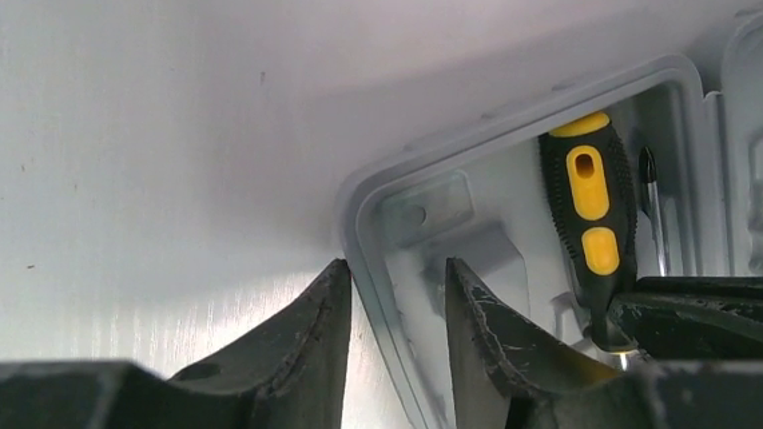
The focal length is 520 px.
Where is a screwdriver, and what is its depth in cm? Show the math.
Pixel: (583, 157)
Opposite edges: (561, 241), (635, 226)
Span in pixels = √((635 - 561)² + (241 - 226)²) = 76 px
Physical span ≈ 2.3 cm
Distance from the camera = focal length × physical span / span in pixels = 520 × 2.3 / 76 = 15.7 cm
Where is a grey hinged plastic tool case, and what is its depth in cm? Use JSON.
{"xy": [755, 194], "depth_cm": 21.1}
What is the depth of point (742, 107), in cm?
19.7
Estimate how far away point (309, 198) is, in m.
0.15
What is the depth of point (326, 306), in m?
0.11
